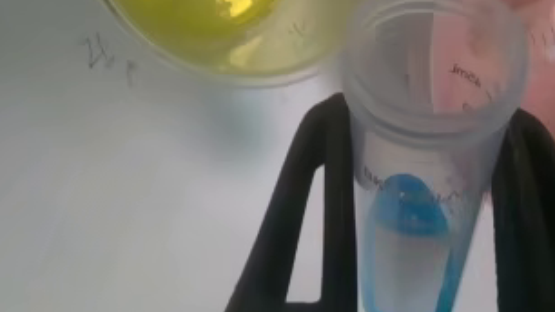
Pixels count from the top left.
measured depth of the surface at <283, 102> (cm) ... 25.6
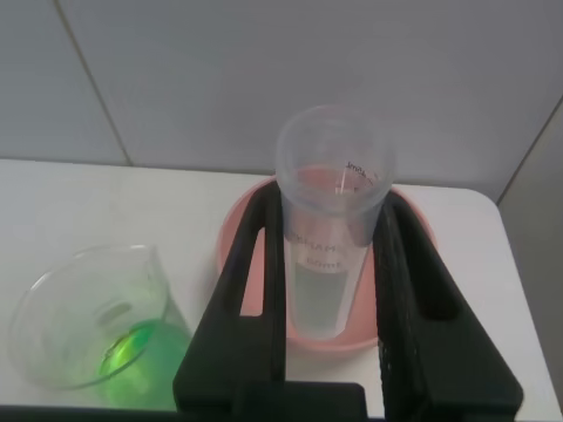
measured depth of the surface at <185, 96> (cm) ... 34.5
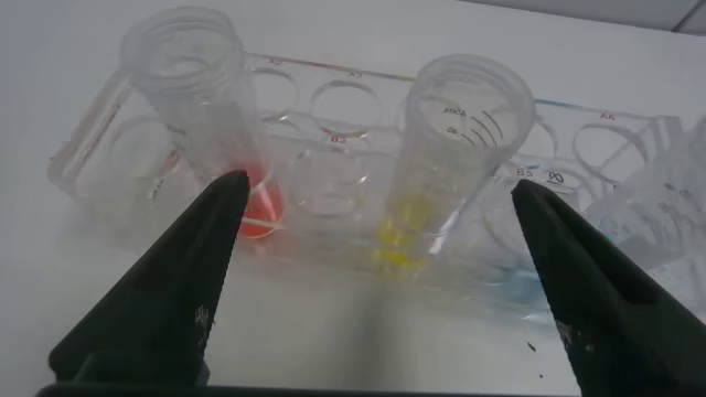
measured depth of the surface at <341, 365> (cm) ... 16.7
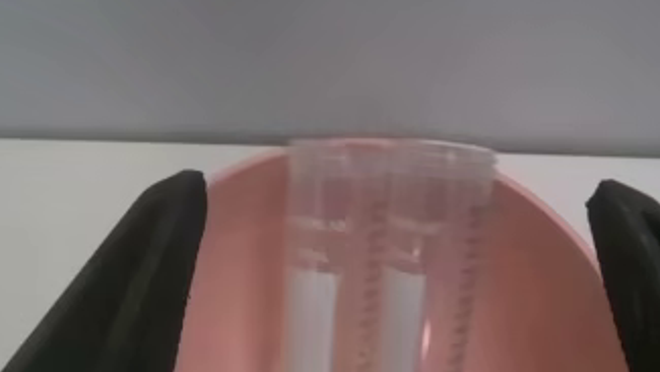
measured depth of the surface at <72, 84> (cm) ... 29.2
